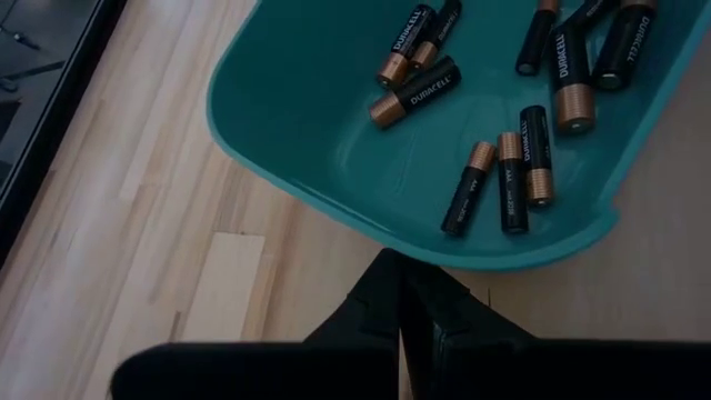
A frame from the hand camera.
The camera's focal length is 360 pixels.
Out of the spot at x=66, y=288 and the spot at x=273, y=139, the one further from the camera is the spot at x=66, y=288.
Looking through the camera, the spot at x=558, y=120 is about 5.8 inches away.
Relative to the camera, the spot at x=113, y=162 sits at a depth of 12.0 inches.
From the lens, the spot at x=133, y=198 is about 10.8 inches away.
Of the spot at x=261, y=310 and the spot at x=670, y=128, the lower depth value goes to the spot at x=670, y=128.
